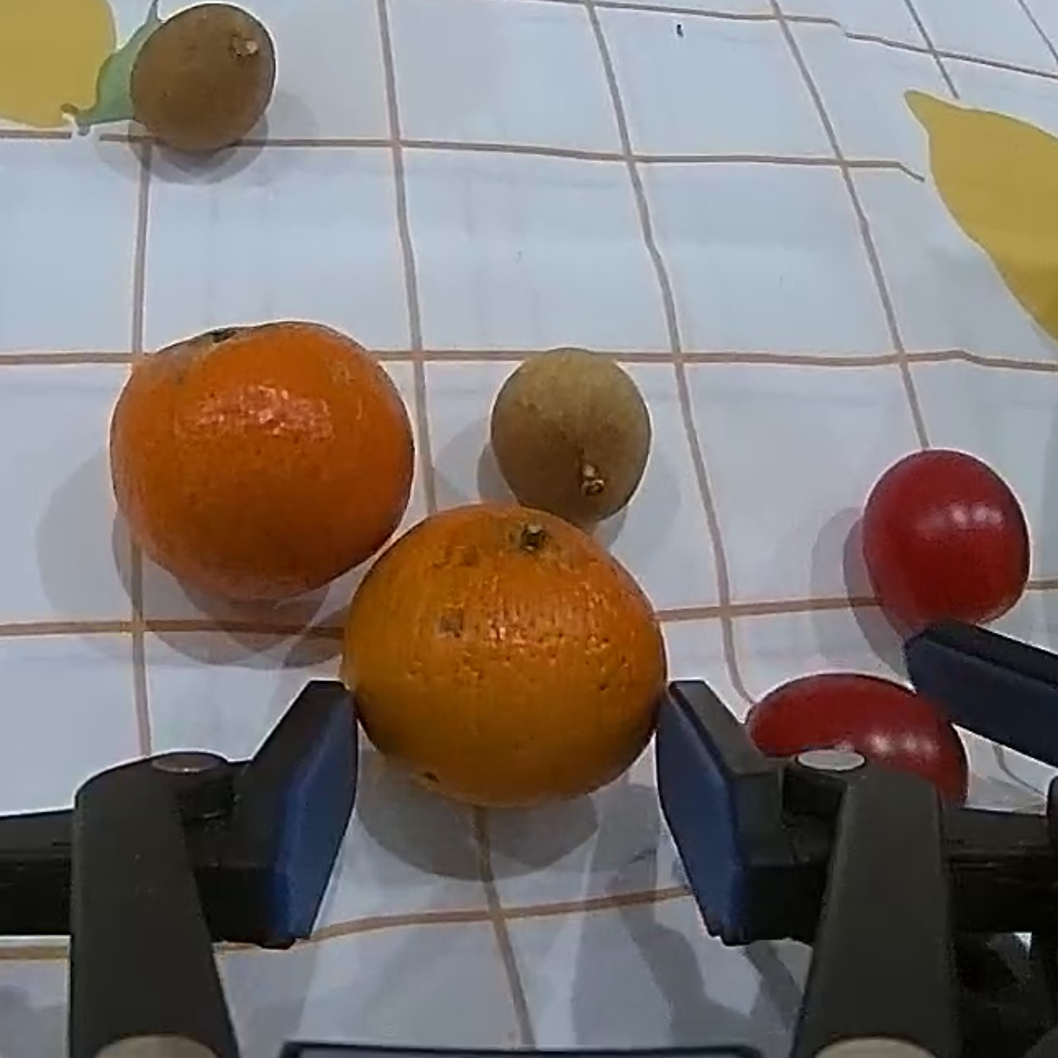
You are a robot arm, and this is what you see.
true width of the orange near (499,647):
4cm
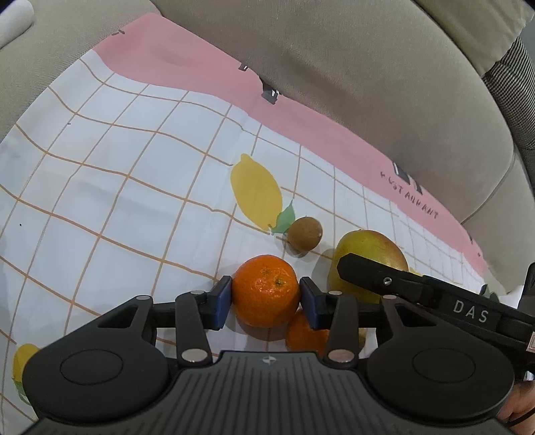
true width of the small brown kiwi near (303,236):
3cm
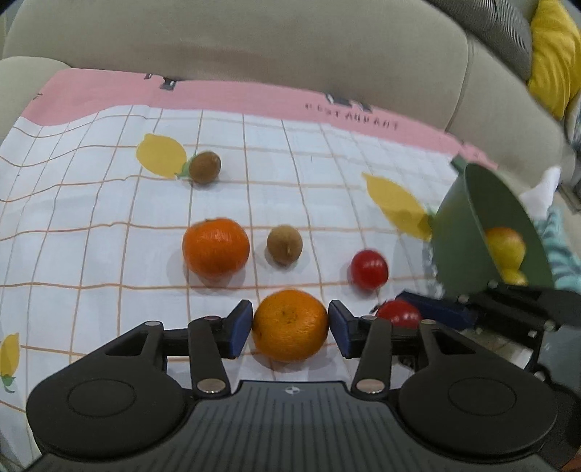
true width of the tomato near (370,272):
3cm
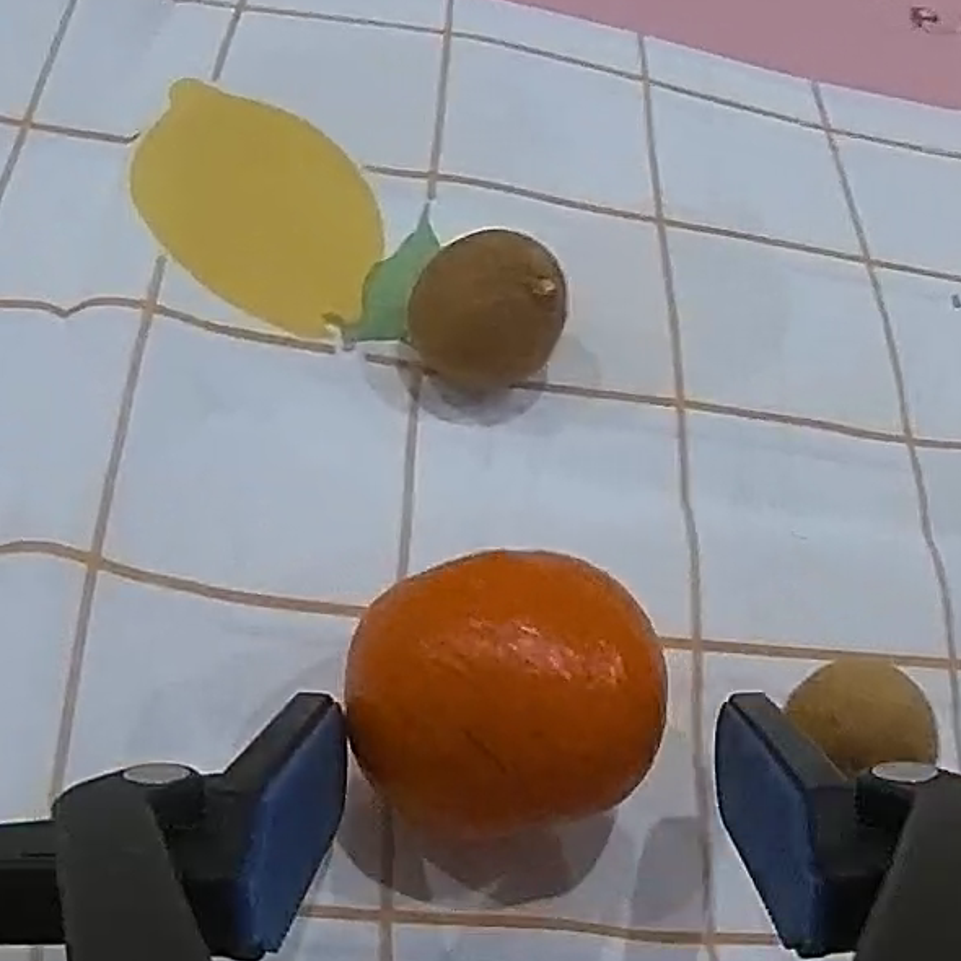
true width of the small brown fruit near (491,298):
3cm
